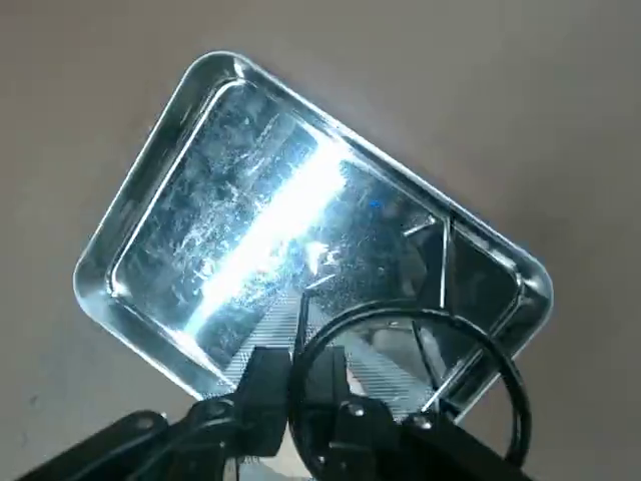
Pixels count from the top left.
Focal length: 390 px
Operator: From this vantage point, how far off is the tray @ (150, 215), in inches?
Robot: Looks like 11 in.
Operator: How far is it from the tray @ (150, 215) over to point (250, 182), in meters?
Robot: Looks like 0.08 m.
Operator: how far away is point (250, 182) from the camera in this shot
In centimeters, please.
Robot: Its depth is about 26 cm.
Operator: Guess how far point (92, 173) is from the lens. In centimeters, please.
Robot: I'd estimate 28 cm.
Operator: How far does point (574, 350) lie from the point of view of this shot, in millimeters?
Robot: Maybe 245 mm.
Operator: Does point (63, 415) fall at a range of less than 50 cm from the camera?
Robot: Yes.
